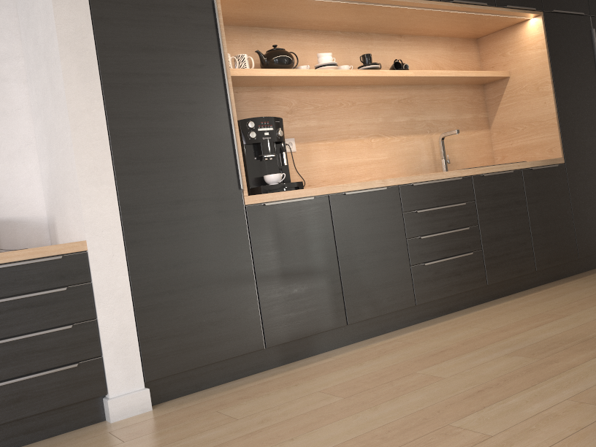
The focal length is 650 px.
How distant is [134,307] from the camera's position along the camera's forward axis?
2773 mm

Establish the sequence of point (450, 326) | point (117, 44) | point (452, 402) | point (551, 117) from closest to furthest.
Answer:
point (452, 402) < point (117, 44) < point (450, 326) < point (551, 117)

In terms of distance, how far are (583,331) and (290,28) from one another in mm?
2433

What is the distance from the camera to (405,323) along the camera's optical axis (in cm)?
368

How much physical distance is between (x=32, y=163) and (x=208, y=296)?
3.56 ft

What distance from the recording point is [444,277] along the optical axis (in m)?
3.80

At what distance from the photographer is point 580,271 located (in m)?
4.65

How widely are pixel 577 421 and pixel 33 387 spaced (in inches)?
76.8

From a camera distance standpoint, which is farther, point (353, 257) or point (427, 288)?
point (427, 288)

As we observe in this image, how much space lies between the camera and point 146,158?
9.32 feet

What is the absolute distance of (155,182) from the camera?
9.38 ft

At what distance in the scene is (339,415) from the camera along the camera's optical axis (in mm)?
2329

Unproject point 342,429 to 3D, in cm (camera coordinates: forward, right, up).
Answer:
(218, 15, -69)

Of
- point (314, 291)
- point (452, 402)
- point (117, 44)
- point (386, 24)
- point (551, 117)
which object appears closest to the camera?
point (452, 402)

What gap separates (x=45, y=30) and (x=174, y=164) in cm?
78

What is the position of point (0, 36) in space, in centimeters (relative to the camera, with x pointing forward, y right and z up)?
(310, -141, 89)

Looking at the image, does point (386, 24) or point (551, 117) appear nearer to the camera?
point (386, 24)

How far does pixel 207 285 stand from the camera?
2.96m

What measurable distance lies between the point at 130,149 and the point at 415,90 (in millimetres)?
2457

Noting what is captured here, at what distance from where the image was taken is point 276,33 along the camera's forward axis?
13.0 ft

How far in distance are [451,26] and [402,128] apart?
31.8 inches

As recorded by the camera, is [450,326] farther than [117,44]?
Yes

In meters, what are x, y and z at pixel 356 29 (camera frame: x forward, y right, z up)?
(4.25, 0.38, 1.28)
